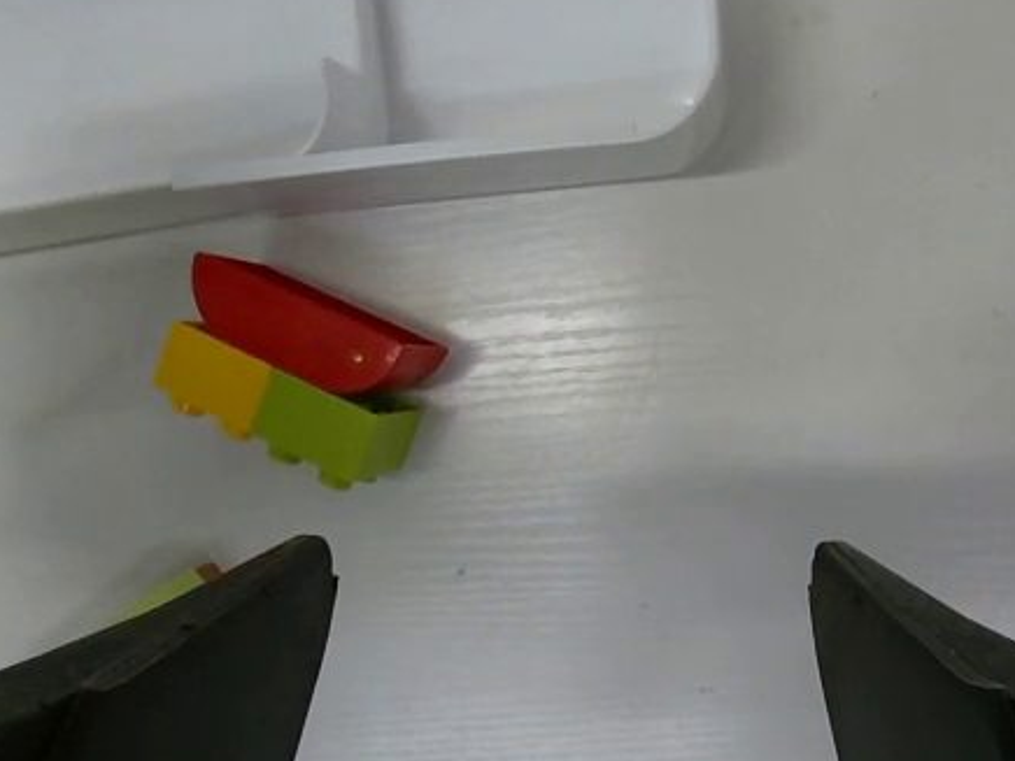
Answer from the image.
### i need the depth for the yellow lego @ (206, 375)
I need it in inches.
~9.4in

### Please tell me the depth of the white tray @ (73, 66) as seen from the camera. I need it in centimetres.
~26.6cm

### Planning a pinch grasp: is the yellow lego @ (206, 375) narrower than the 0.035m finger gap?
yes

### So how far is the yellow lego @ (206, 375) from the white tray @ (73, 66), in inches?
~4.4in

